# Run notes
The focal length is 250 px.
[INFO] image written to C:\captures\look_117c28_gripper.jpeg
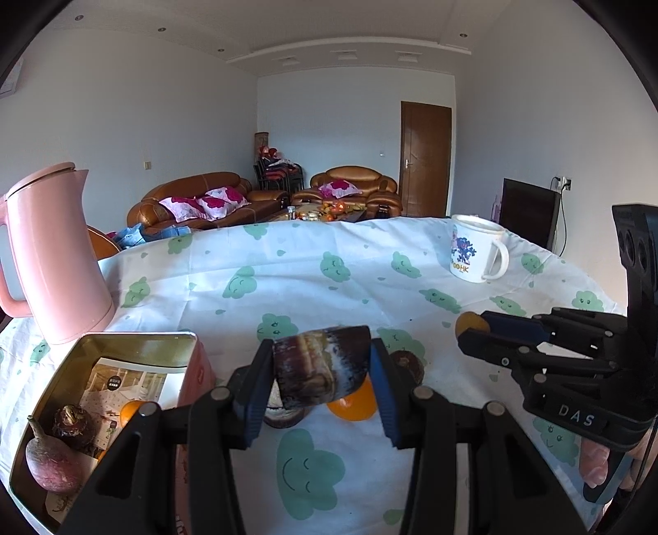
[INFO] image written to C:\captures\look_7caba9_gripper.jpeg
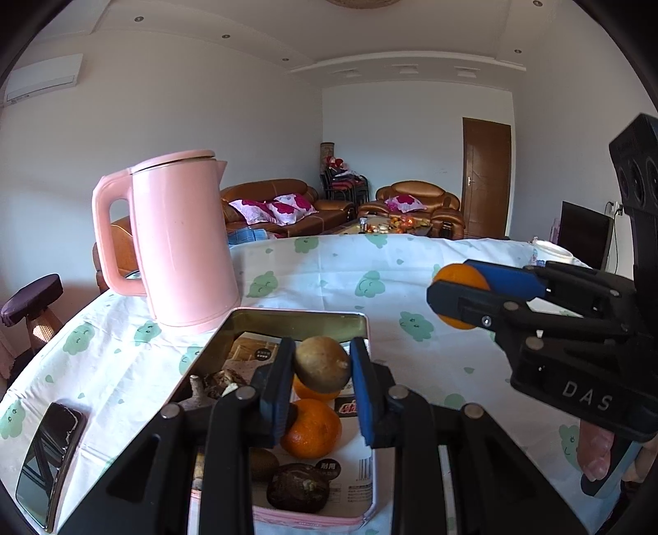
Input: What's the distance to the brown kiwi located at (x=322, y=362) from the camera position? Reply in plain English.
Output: The brown kiwi located at (x=322, y=362) appears at a camera distance of 10 centimeters.
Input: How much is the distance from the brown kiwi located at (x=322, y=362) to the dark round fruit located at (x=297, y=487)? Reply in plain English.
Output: A string stretched from the brown kiwi located at (x=322, y=362) to the dark round fruit located at (x=297, y=487) would measure 9 centimeters.
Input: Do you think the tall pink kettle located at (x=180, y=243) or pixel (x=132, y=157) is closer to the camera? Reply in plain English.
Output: Looking at the tall pink kettle located at (x=180, y=243) and pixel (x=132, y=157), what sits nearer the lens is the tall pink kettle located at (x=180, y=243).
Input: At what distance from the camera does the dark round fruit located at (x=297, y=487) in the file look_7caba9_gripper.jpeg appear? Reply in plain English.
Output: The dark round fruit located at (x=297, y=487) in the file look_7caba9_gripper.jpeg lies at roughly 11 centimeters from the camera.
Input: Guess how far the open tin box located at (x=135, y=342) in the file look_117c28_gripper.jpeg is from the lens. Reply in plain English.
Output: The depth at the open tin box located at (x=135, y=342) in the file look_117c28_gripper.jpeg is 18 centimeters.
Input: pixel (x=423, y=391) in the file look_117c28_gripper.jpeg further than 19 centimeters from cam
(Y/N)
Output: N
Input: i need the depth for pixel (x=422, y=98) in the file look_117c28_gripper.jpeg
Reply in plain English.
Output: The photo places pixel (x=422, y=98) in the file look_117c28_gripper.jpeg at a depth of 316 centimeters.
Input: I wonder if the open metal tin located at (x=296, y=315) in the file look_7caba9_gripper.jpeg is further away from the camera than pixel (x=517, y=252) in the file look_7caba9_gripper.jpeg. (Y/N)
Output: N
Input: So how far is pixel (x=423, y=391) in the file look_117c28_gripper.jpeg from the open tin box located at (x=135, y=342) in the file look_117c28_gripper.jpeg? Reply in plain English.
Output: Taking depth into account, pixel (x=423, y=391) in the file look_117c28_gripper.jpeg and the open tin box located at (x=135, y=342) in the file look_117c28_gripper.jpeg are 23 centimeters apart.
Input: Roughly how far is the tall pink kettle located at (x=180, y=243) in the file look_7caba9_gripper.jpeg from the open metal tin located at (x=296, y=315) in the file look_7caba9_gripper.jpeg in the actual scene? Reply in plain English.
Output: From the tall pink kettle located at (x=180, y=243) in the file look_7caba9_gripper.jpeg to the open metal tin located at (x=296, y=315) in the file look_7caba9_gripper.jpeg it is 16 centimeters.
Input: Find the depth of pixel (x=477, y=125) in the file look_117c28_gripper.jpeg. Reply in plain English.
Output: The z-distance from the camera to pixel (x=477, y=125) in the file look_117c28_gripper.jpeg is 249 centimeters.
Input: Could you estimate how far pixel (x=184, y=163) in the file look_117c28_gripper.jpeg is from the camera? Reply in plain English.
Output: The estimated depth of pixel (x=184, y=163) in the file look_117c28_gripper.jpeg from the camera is 263 centimeters.
